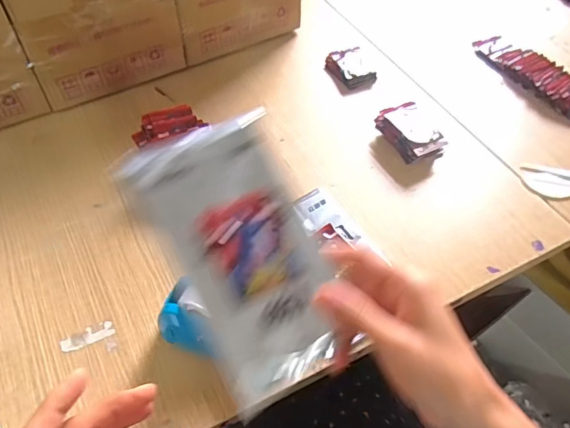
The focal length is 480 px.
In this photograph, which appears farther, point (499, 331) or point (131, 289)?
point (499, 331)

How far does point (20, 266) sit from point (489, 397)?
46.7 cm

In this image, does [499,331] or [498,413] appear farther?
[499,331]

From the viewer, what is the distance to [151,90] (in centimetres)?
69.2

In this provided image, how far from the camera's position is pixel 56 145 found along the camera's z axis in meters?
0.63

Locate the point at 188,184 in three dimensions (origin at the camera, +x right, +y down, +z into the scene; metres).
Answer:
(-0.064, -0.019, 0.316)

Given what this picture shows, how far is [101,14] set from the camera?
598 millimetres

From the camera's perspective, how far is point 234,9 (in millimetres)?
700

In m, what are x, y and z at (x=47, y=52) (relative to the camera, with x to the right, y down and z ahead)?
(-0.296, -0.201, 0.597)

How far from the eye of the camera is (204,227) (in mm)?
314

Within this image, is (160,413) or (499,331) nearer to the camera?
(160,413)

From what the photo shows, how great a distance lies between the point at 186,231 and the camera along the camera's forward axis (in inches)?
12.13

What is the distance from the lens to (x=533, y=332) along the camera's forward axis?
3.405ft

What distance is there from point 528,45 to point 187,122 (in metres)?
0.55

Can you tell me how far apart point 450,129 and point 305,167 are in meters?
0.21

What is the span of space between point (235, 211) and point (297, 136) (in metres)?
0.34

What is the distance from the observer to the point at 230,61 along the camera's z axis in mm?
744

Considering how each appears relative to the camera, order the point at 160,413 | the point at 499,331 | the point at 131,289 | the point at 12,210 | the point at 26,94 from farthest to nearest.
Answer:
the point at 499,331, the point at 26,94, the point at 12,210, the point at 131,289, the point at 160,413

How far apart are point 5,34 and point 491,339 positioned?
1137 mm

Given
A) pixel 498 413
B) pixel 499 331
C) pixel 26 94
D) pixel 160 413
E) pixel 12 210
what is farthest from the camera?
pixel 499 331

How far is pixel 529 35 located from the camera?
0.79 metres

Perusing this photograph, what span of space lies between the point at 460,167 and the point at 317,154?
0.596 feet

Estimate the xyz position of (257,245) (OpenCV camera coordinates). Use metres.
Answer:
(-0.019, 0.021, 0.317)
